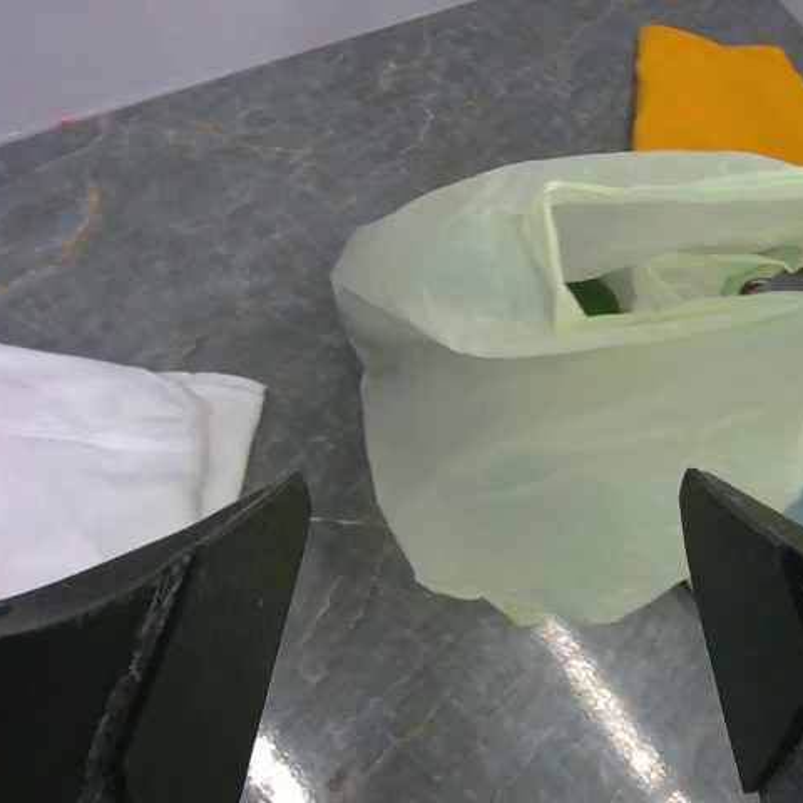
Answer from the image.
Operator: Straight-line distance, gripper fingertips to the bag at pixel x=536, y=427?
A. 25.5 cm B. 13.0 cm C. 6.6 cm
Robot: B
